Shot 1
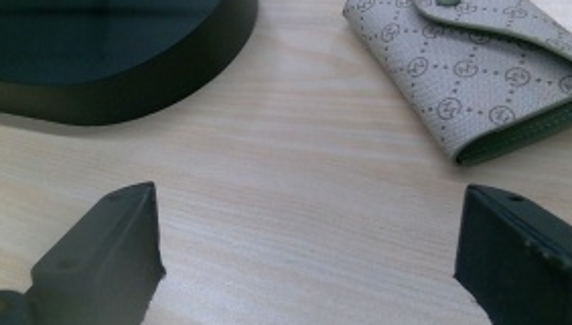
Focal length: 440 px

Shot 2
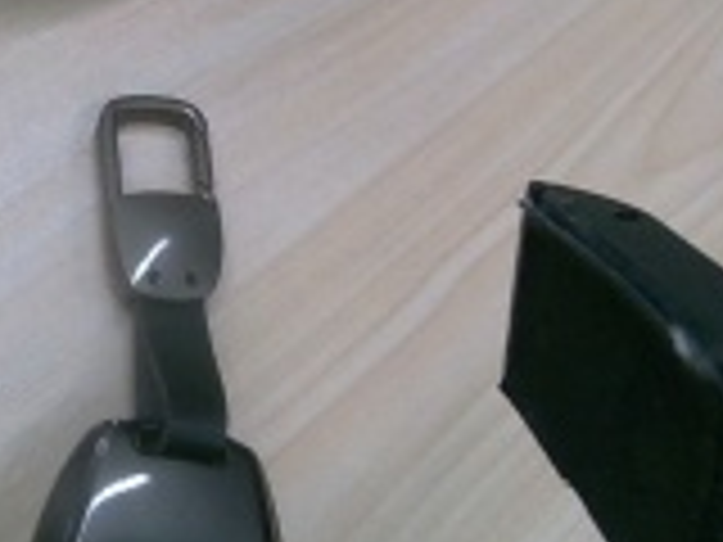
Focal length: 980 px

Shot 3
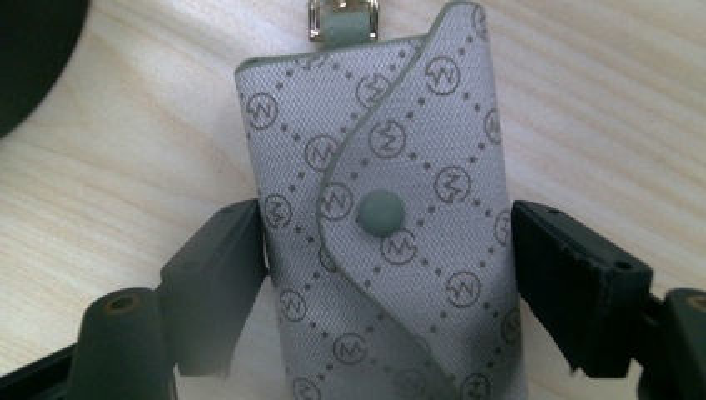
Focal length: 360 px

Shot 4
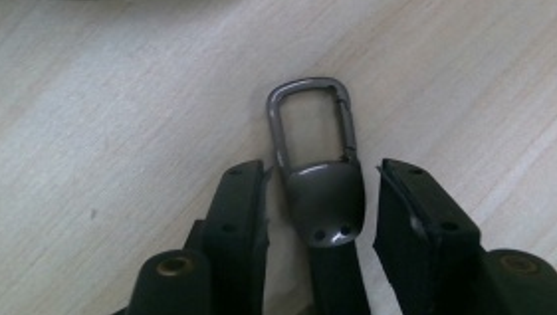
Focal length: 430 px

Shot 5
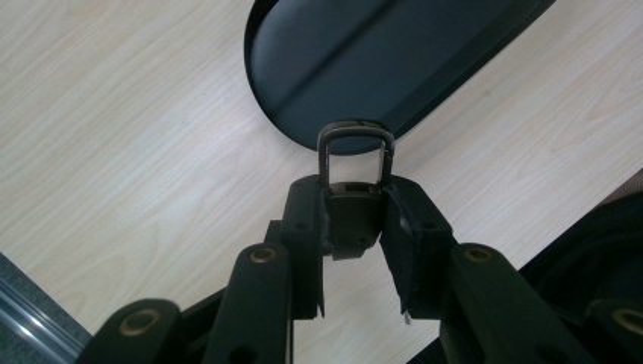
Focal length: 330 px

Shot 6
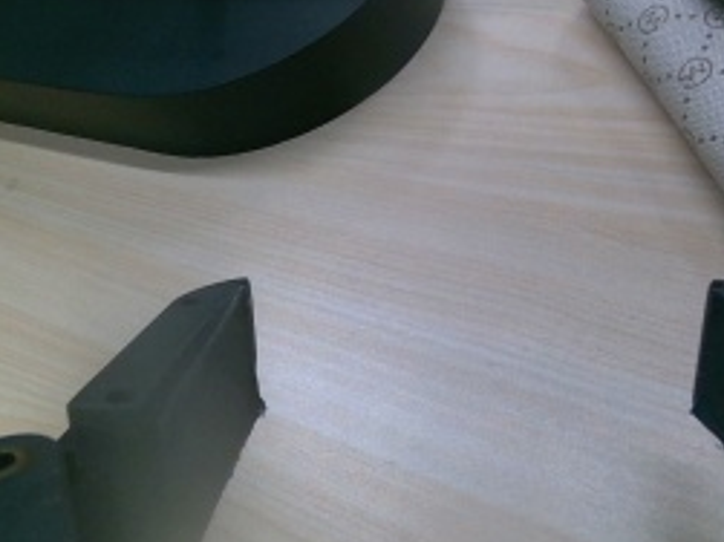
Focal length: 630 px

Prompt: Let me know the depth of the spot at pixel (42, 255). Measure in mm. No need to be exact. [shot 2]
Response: 170 millimeters

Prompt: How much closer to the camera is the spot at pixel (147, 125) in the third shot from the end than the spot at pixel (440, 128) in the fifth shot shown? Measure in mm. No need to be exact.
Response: 177 millimeters

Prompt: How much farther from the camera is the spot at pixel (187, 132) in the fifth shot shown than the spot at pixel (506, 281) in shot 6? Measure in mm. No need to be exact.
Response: 111 millimeters

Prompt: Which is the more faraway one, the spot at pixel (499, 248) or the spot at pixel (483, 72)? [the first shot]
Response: The spot at pixel (483, 72)

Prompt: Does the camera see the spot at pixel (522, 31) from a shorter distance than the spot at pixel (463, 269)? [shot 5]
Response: No

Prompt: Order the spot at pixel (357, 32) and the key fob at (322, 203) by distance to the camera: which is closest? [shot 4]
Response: The key fob at (322, 203)

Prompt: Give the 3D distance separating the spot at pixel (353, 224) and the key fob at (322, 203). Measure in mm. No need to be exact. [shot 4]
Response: 8 millimeters

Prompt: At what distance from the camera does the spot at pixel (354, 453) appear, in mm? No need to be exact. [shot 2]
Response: 184 millimeters

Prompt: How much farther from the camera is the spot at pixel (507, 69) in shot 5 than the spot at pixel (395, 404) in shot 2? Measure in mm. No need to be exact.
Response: 94 millimeters

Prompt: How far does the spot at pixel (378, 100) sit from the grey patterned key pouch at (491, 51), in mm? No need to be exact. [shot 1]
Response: 48 millimeters

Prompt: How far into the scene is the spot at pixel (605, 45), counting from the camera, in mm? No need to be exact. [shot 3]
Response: 102 millimeters

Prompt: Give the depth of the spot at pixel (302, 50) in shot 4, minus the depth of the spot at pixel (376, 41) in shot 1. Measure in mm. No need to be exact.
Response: -87 millimeters

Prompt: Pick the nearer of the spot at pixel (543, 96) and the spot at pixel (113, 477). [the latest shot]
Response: The spot at pixel (113, 477)

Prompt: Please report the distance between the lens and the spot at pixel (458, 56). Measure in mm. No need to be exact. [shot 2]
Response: 227 millimeters

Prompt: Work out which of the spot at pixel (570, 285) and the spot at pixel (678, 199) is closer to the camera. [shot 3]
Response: The spot at pixel (570, 285)

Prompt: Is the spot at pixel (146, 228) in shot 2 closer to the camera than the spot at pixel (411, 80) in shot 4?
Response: No

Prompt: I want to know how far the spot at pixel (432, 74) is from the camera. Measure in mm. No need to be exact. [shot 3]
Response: 79 millimeters

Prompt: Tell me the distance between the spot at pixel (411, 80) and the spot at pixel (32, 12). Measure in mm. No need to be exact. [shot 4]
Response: 97 millimeters

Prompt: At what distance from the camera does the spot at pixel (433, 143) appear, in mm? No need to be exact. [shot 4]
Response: 120 millimeters

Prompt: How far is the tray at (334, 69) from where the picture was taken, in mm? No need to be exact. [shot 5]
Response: 274 millimeters

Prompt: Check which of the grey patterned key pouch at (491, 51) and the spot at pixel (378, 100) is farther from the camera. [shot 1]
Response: The spot at pixel (378, 100)

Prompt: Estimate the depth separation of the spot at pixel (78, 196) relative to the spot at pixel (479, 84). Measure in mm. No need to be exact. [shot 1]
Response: 32 millimeters

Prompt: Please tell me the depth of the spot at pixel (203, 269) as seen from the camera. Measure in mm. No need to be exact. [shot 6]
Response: 198 millimeters

